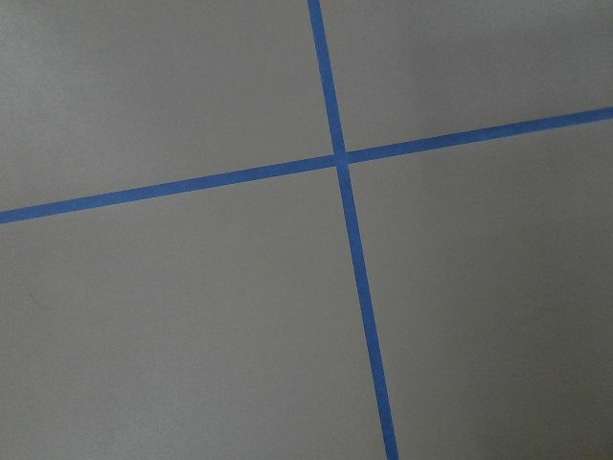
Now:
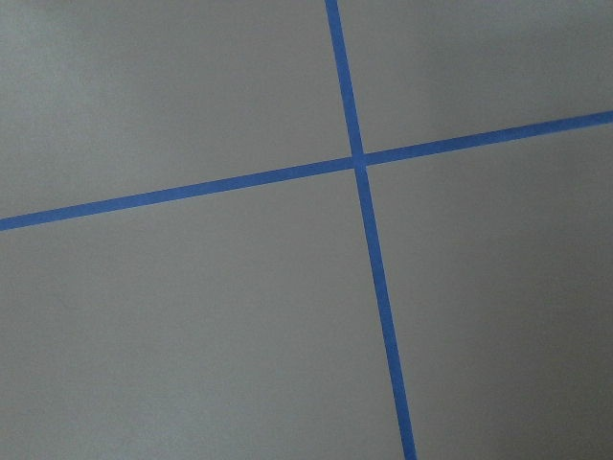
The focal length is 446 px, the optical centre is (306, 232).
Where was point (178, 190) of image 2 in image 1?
[158, 187]
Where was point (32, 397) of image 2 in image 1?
[5, 400]
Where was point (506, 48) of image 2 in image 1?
[485, 48]
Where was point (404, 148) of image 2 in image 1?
[386, 146]
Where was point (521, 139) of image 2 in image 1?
[500, 138]
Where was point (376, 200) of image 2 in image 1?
[358, 198]
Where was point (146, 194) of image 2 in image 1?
[124, 191]
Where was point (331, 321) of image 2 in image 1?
[313, 320]
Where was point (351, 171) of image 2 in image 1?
[333, 169]
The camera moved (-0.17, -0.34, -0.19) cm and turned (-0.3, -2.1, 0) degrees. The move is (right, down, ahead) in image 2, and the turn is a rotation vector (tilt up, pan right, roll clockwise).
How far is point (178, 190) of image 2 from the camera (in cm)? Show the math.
In image 1: (158, 187)
Lens distortion: small
Without the rotation = (158, 187) rotated by (0.3, 2.1, 0) degrees = (176, 185)
Disparity in y = 185 - 190 = -5 px, too small to triangulate
Estimated depth ≈ 37.9 cm
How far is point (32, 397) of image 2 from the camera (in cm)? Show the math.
In image 1: (5, 400)
Lens distortion: small
Without the rotation = (5, 400) rotated by (0.3, 2.1, 0) degrees = (29, 393)
Disparity in y = 393 - 397 = -4 px, too small to triangulate
Estimated depth ≈ 38.5 cm
